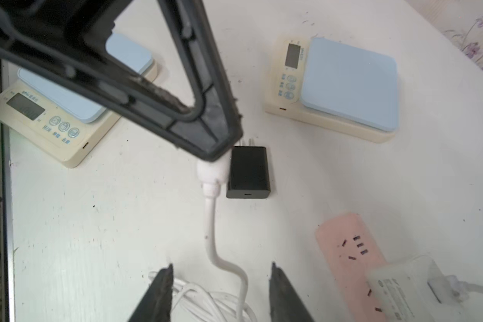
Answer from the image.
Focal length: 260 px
Input: What's the approach-axis offset to the black charger block located at (248, 173) from the fingertips? Report lengths in inches. Digits only.
Output: 6.8
Input: Is the arm lined up on the black charger block located at (248, 173), give or take 2 in?
Output: no
